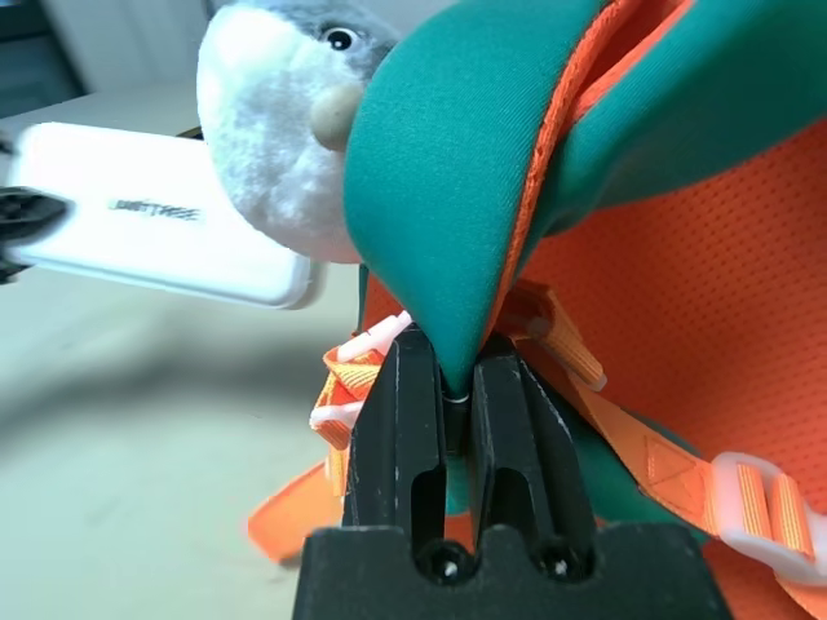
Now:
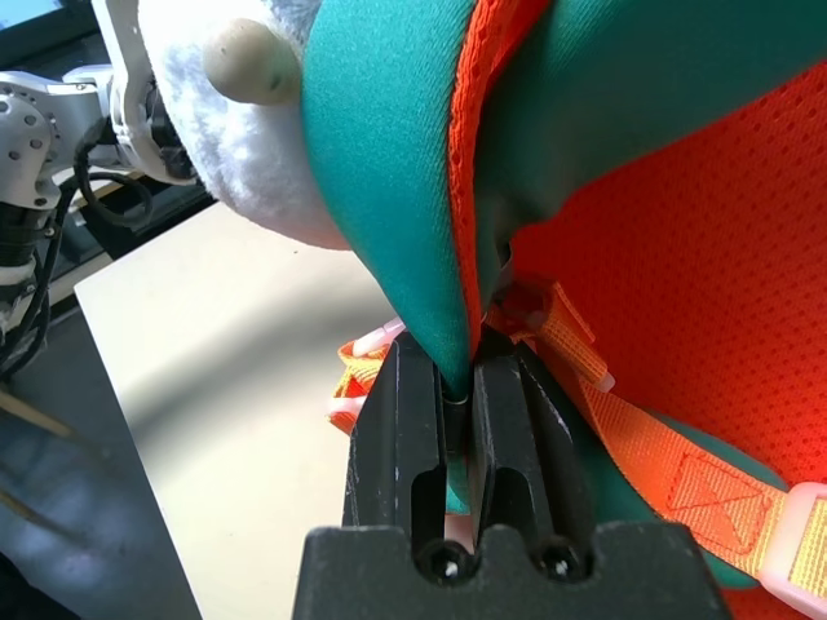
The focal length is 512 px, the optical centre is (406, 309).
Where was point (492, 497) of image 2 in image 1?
on the gripper
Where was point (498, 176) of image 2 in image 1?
moved
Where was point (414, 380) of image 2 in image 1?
on the gripper
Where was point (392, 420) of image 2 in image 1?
on the gripper
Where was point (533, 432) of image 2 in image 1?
on the gripper
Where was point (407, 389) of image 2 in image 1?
on the gripper
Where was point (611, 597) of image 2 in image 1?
on the gripper
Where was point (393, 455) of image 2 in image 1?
on the gripper
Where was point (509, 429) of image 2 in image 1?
on the gripper
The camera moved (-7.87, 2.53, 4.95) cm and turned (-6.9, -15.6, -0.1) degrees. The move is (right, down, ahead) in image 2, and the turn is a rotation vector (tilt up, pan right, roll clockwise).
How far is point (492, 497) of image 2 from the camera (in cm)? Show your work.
Match in image 1: it moves with the camera, so can't triangulate
Depth ≈ 8.0 cm
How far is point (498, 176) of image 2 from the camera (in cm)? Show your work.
Match in image 1: it moved, so can't triangulate
Depth ≈ 8.9 cm
